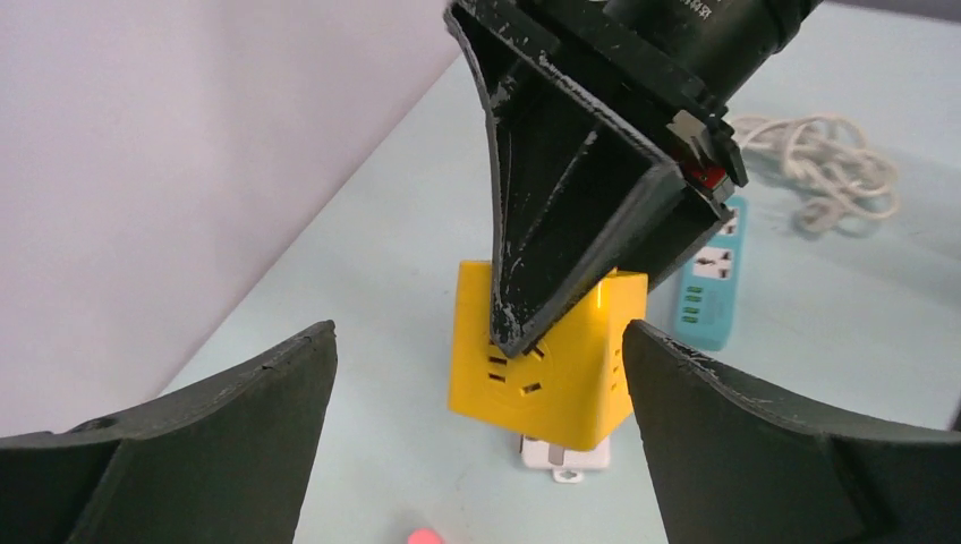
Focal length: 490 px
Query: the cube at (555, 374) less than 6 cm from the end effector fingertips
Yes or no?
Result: Yes
